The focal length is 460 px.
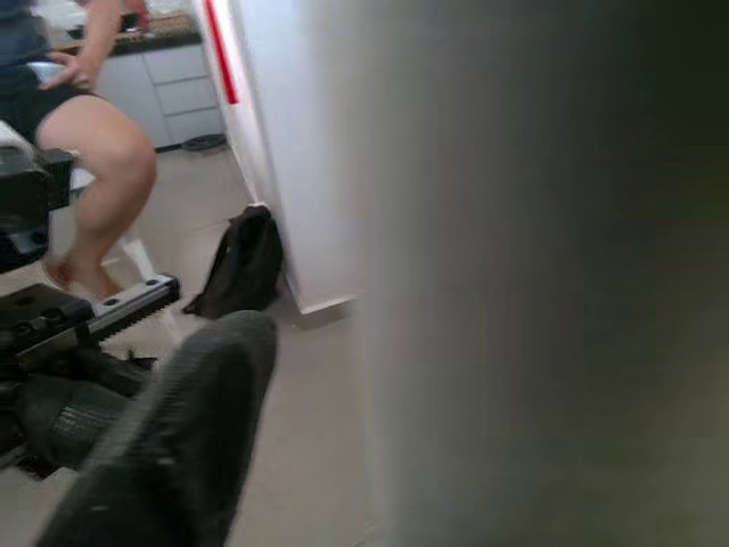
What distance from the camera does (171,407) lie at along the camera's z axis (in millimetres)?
65

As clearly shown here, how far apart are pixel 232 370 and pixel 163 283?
154 millimetres

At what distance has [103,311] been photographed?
18.6 cm

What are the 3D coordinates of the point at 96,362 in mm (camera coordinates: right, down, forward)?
(-102, 33, 173)

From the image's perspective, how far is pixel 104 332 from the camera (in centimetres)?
18.4

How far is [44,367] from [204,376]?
127 mm

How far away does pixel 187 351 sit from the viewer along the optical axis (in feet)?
0.21

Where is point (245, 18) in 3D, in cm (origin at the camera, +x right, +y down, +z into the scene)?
(-23.9, -49.1, 89.2)

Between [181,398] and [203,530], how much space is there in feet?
0.06

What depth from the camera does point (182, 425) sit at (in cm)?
6.8

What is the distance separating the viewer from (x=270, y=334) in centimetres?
8.6

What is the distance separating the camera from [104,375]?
0.563 ft

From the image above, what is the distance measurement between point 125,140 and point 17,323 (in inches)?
34.25

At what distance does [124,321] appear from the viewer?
193mm
